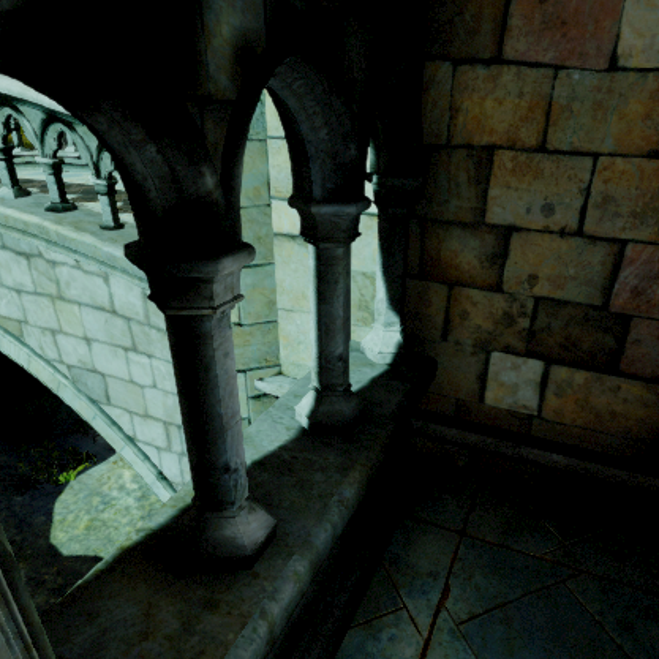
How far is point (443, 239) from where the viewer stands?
135 inches

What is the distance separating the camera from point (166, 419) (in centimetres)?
594

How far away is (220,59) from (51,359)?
5.95 m

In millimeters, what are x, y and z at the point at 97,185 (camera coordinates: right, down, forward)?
(-2217, -1381, 5270)

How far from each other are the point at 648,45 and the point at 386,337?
2.23 metres

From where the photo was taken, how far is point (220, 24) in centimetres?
143

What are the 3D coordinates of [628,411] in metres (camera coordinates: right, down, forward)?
(2.07, 0.57, 3.26)

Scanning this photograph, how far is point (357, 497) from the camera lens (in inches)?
97.8

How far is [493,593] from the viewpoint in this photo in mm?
2899

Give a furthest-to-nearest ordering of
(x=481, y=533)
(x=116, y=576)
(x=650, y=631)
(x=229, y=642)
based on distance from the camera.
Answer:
(x=481, y=533) → (x=650, y=631) → (x=116, y=576) → (x=229, y=642)

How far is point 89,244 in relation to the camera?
5.16 m

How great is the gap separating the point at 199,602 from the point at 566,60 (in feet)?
10.5

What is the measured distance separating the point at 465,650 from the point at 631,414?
6.21 ft

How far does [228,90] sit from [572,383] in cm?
293

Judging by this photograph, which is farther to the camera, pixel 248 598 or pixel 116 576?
pixel 116 576

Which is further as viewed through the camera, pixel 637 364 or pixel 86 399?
pixel 86 399

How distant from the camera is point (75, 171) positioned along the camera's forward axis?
30.8 ft

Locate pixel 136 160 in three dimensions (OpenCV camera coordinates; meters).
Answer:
(-0.48, -0.43, 1.37)

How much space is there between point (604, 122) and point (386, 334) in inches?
72.4

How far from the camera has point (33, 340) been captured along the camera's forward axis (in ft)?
21.2

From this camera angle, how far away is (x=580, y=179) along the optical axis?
2.91 meters

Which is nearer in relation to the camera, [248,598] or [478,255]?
[248,598]

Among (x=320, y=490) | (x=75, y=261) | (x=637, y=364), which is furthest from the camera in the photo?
(x=75, y=261)
